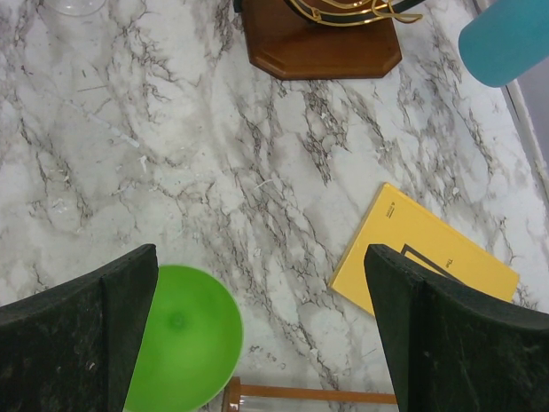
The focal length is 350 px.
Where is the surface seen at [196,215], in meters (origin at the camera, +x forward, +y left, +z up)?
(0.377, 0.084, -0.010)

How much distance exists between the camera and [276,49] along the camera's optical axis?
1.408 ft

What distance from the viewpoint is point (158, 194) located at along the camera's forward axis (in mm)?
373

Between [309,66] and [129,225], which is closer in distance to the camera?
[129,225]

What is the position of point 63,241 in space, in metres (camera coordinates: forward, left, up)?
(0.342, 0.208, -0.035)

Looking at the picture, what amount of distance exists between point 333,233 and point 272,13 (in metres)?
0.287

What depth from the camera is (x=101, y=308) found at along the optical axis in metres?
0.099

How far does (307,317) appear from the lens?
38.0cm

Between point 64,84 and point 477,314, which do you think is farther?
point 64,84

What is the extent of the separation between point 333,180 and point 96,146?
0.268 meters

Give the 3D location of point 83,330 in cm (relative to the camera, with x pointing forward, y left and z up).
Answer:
(9.0, 5.0, -3.2)

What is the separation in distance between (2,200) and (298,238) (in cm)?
30.1

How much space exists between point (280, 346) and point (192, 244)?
14.3 centimetres

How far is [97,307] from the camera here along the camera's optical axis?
97 millimetres

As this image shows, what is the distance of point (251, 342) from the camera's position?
361 millimetres

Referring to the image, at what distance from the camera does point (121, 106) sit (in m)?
0.385

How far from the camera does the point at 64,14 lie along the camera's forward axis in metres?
0.393

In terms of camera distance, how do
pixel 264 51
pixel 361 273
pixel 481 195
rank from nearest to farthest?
pixel 361 273 < pixel 264 51 < pixel 481 195

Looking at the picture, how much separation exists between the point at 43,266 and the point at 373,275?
327 millimetres

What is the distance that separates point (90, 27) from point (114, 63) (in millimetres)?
51

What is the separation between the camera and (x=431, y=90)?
1.616ft

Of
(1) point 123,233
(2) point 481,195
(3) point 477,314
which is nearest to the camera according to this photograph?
(3) point 477,314

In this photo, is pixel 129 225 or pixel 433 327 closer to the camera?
pixel 433 327
